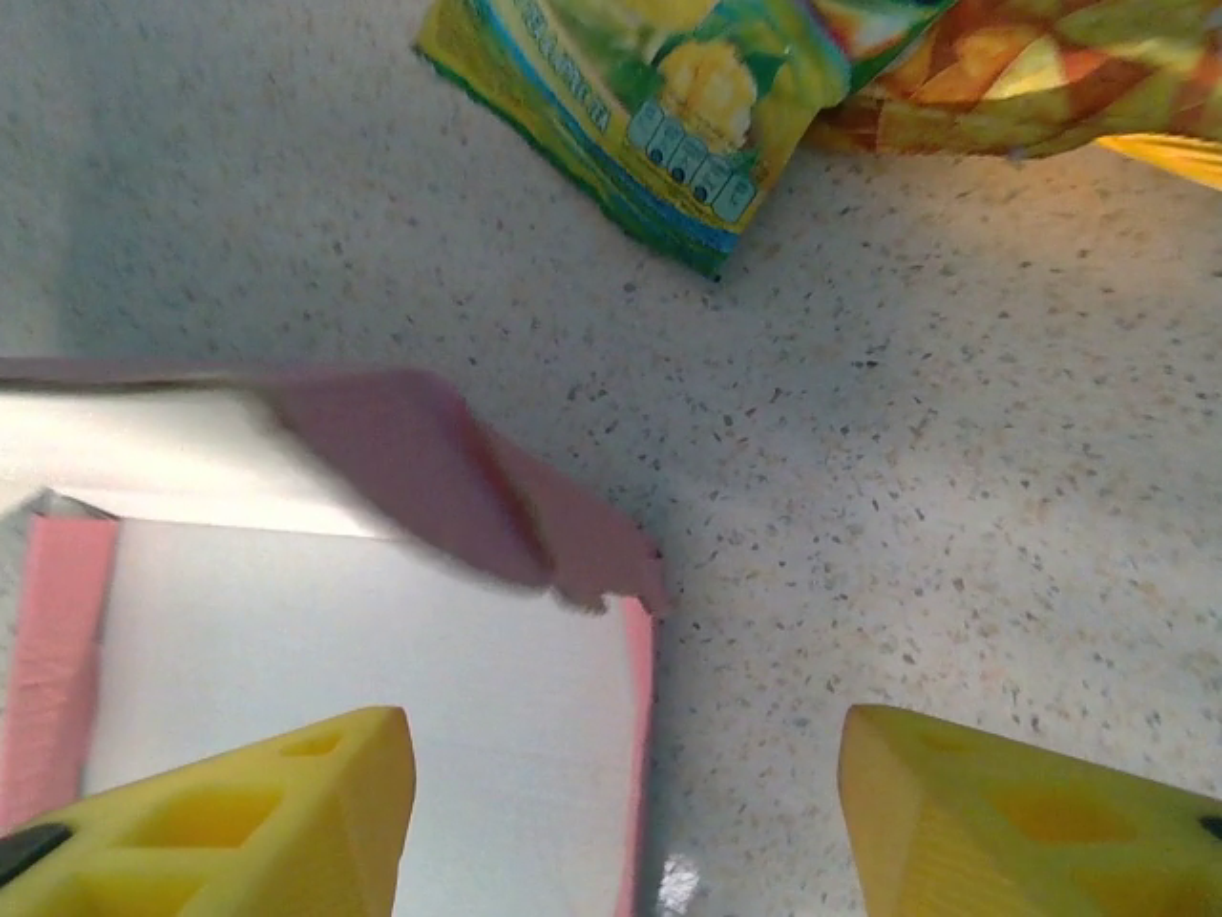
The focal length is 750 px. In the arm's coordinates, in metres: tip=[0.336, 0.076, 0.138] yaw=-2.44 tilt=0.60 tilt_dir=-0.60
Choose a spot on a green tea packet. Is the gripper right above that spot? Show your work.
Green tea packet: pixel (673, 106)
Spot straight below the gripper: (703, 636)
Offset right in the image ≈ -0.001 m
Offset up in the image ≈ 0.141 m
Image right, in the arm's axes = (cos(yaw), sin(yaw)) = (cos(-2.44), sin(-2.44)) = (-0.764, -0.645)
Image up, in the arm's axes = (-sin(yaw), cos(yaw)) = (0.645, -0.764)
Move = offset right · image right + offset up · image up = -0.001 · (-0.764, -0.645) + 0.141 · (0.645, -0.764) = (0.092, -0.107) m
Goal = tip + move = (0.336, 0.076) + (0.092, -0.107) = (0.428, -0.031) m
Length of the move = √(0.092² + (-0.107)²) = 0.141 m
Lined up (within 0.02 m)? 0.141 ≥ 0.02, so no
